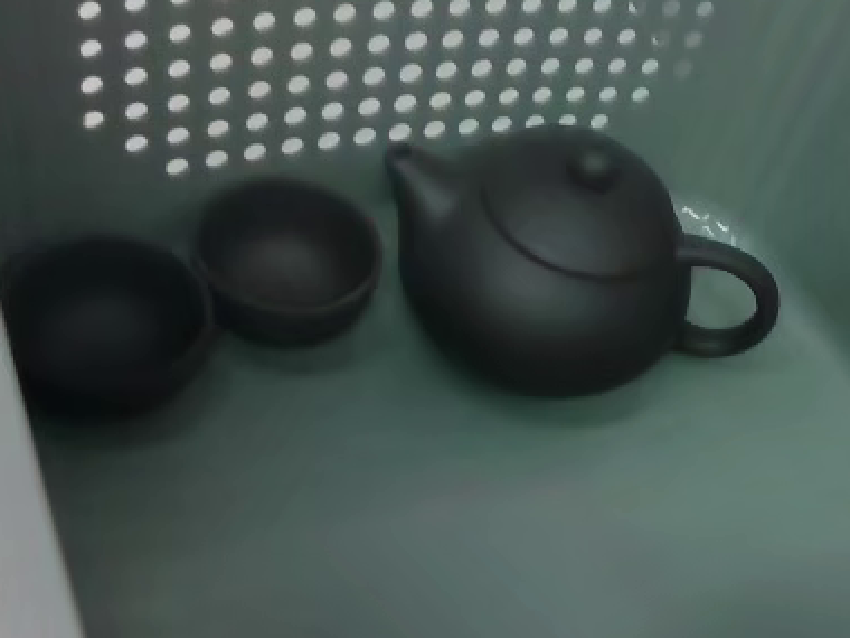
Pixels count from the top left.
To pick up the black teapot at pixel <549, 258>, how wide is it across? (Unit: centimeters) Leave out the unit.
8.6
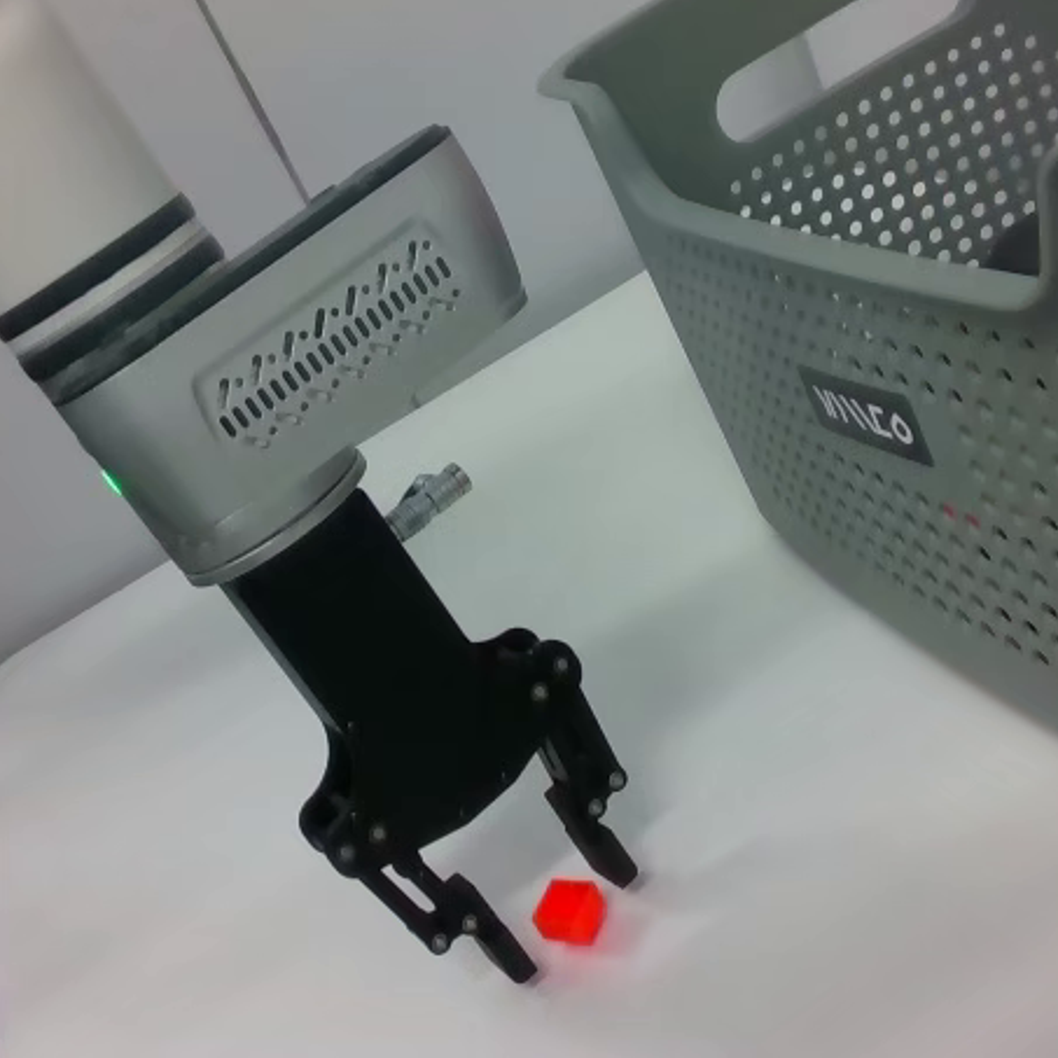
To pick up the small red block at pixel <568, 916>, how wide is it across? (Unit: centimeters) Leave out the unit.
2.0
